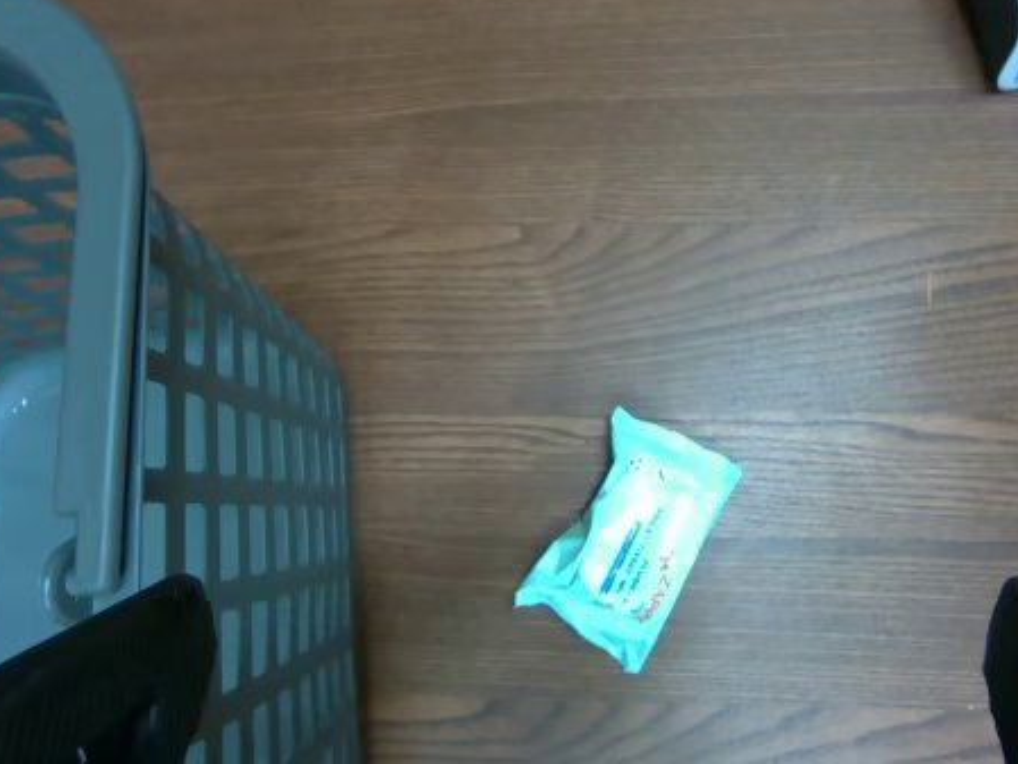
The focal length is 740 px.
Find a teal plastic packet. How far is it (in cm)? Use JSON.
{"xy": [608, 574], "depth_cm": 39.8}
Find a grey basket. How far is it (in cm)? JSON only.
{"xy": [103, 454], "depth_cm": 16.8}
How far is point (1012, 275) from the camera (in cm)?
44.8
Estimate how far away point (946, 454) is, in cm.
43.0
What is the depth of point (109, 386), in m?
0.172
